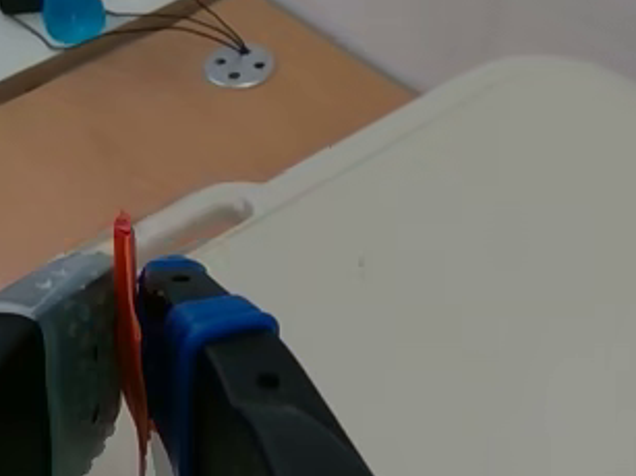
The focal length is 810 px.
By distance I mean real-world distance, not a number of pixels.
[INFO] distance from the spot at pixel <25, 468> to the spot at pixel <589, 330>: 11.9 inches.
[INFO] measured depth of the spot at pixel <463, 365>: 13.6 inches.
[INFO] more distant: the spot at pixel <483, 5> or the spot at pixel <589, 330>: The spot at pixel <483, 5>.
